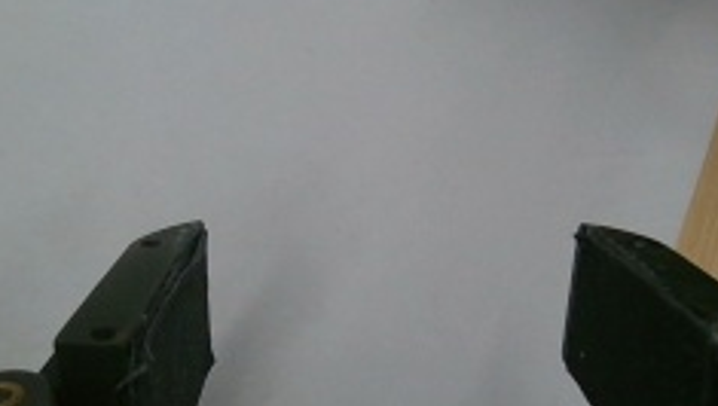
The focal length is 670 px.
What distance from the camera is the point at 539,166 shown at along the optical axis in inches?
7.90

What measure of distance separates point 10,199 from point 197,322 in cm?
7.3

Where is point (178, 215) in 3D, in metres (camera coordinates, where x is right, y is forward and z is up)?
(-0.043, 0.157, -0.003)

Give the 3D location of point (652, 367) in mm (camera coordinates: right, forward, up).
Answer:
(37, 84, -21)

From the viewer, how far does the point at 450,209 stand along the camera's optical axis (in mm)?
184

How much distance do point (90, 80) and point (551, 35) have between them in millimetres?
145

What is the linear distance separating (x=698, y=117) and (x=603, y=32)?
0.04 meters

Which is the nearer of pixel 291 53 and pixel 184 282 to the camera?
pixel 184 282

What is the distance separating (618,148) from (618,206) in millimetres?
21

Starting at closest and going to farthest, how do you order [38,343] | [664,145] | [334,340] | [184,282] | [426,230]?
1. [184,282]
2. [38,343]
3. [334,340]
4. [426,230]
5. [664,145]

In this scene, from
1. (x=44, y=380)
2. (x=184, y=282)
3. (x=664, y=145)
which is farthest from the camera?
(x=664, y=145)

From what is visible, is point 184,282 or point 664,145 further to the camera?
point 664,145

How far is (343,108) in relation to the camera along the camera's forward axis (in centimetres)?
18.6

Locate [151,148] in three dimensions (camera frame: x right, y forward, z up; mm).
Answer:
(-51, 162, 13)

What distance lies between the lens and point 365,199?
17.6 centimetres

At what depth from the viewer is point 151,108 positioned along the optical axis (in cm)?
16.6

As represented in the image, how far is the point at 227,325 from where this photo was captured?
150mm

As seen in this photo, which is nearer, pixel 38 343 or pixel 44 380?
pixel 44 380

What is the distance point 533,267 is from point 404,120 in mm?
54

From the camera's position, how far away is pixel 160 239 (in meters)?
0.10

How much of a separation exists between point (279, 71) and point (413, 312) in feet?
0.24

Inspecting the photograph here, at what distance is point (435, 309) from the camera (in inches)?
6.69

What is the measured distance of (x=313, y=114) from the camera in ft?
0.59
